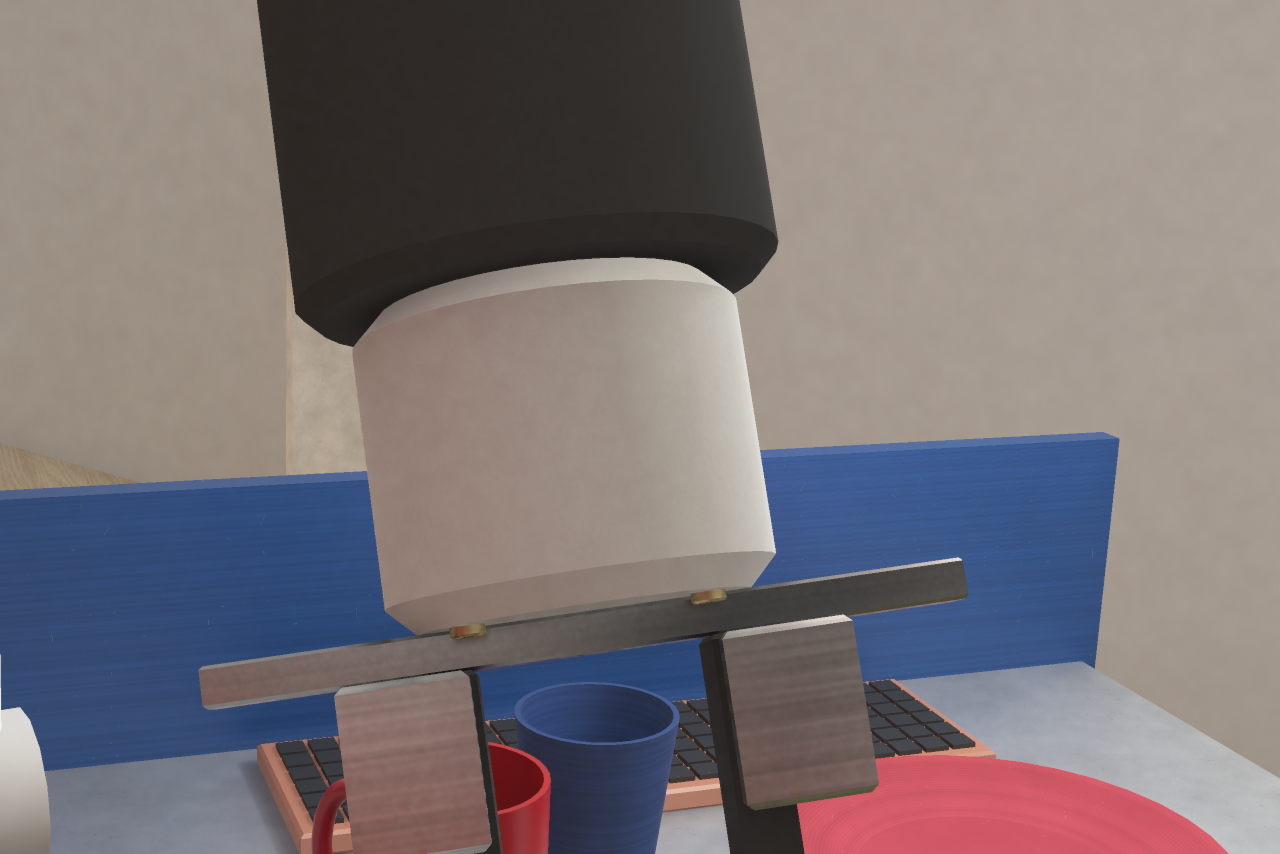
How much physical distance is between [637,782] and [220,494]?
335 mm

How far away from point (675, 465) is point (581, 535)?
16 mm

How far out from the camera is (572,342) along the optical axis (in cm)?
25.2

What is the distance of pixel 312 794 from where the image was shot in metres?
1.063

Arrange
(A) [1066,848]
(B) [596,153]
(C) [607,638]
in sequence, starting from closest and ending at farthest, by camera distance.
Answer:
(B) [596,153] → (C) [607,638] → (A) [1066,848]

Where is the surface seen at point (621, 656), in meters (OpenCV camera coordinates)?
(-0.012, 0.150, 1.242)

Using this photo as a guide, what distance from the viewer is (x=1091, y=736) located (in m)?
1.245

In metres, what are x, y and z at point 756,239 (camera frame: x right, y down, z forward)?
(0.017, -0.027, 0.269)

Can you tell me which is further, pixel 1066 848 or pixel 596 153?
pixel 1066 848

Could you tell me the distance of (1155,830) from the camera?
107.5cm

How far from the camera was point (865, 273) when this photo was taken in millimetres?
3250

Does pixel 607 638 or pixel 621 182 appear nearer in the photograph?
pixel 621 182

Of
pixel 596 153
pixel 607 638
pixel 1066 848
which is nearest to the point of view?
pixel 596 153

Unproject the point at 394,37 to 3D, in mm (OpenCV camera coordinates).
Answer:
(-33, -52, 252)

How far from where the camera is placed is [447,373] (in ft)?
0.833

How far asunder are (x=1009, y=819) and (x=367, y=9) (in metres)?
0.930

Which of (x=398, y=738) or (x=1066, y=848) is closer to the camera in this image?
(x=398, y=738)

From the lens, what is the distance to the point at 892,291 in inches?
126.98

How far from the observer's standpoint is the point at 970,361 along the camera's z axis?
124.47 inches

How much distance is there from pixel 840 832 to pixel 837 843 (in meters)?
0.013

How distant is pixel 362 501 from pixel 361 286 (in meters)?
0.905

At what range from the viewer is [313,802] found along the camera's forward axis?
1053mm

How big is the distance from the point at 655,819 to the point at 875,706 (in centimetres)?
31.4
